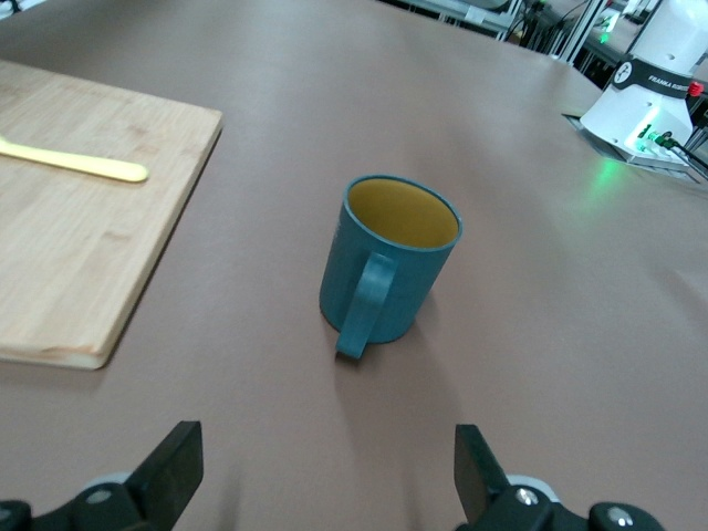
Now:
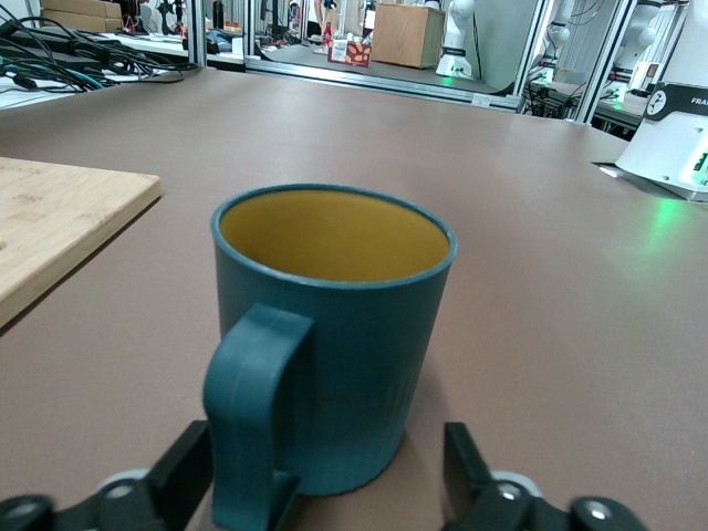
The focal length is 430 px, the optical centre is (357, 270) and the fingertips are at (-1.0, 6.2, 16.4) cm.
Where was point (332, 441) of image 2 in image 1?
[388, 317]
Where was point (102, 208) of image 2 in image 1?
[194, 144]
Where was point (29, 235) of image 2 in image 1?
[158, 167]
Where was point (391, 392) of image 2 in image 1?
[416, 296]
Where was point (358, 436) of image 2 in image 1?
[400, 316]
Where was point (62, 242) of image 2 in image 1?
[183, 175]
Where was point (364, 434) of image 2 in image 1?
[402, 315]
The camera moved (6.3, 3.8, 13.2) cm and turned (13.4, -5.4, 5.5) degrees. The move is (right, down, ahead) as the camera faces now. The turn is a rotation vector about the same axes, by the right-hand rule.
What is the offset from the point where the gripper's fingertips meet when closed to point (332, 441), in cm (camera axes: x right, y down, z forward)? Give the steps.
In image 1: (388, 317)
Lens distortion: small
Without the rotation = (388, 317) rotated by (-13.4, 5.4, -5.5) degrees = (442, 419)
Parallax in x = 442 - 332 = 110 px
Pixels from centre = 442 - 357 = 85 px
Depth = (focal length × move right - pixels from centre × move ahead) / parallax = (430 × 6.3 - 85 × 13.2) / 110 = (2709 - 1122) / 110 = 1587 / 110 = 14.4 cm
Right of the camera = (x - centre x) × depth / focal length = (332 - 357) × 14.4 / 430 = -0.8 cm
Down from the camera = (y - centre y) × depth / focal length = (441 - 270) × 14.4 / 430 = 5.7 cm
Offset = (right, down, depth) - fingertips = (-0.8, 5.7, 14.4) - (-1.0, 6.2, 16.4) = (0.2, -0.5, -2.0) cm
Would closing now pinch that exact spot? yes
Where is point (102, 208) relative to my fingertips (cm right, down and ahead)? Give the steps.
In image 1: (194, 144)
Lens distortion: small
Without the rotation = (194, 144) rotated by (-13.4, 5.4, -5.5) degrees = (238, 263)
Parallax in x = 238 - 102 = 136 px
Pixels from centre = 238 - 357 = -119 px
Depth = (focal length × move right - pixels from centre × move ahead) / parallax = (430 × 6.3 - (-119) × 13.2) / 136 = (2709 - (-1570.8)) / 136 = 4279.8 / 136 = 31.5 cm
Right of the camera ≈ -18.9 cm
Down from the camera ≈ -4.6 cm
Offset = (right, down, depth) - fingertips = (-18.9, -4.6, 31.5) - (-1.0, 6.2, 16.4) = (-17.9, -10.8, 15.1) cm
Would closing now pinch that exact spot? no
